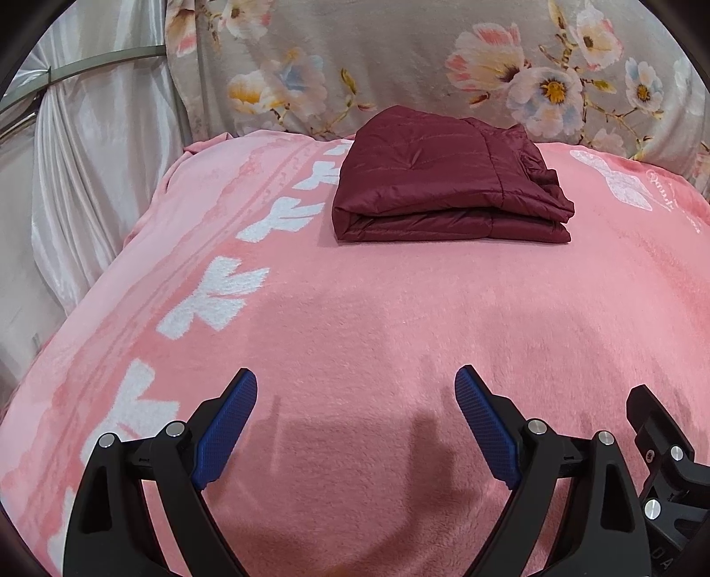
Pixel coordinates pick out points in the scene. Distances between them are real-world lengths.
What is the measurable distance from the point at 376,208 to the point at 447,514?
23.2 centimetres

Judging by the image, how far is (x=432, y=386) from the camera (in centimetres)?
14.4

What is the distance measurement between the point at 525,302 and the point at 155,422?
10.97 inches

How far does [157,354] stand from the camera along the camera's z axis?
18.5 cm

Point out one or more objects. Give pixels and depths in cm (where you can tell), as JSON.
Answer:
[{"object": "grey floral cloth", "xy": [399, 58]}, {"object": "pink blanket", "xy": [355, 310], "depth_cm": 19.6}, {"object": "dark red quilted jacket", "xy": [443, 182], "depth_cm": 22.2}]

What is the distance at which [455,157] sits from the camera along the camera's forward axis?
24.2cm

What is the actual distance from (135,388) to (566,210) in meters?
0.419

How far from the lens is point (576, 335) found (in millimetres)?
144

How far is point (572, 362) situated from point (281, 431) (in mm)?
182

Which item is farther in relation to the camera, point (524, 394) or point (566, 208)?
point (566, 208)

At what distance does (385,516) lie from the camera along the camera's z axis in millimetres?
97

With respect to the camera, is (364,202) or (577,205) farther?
(577,205)

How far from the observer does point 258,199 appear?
1.305ft

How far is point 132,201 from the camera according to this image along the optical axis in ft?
1.384

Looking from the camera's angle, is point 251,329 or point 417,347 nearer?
point 417,347

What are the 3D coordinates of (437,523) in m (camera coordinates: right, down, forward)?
(0.037, 0.104, 0.090)

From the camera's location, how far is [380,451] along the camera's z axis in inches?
4.81

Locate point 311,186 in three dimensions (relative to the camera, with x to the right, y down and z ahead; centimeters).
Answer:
(-7.3, -18.1, 41.7)
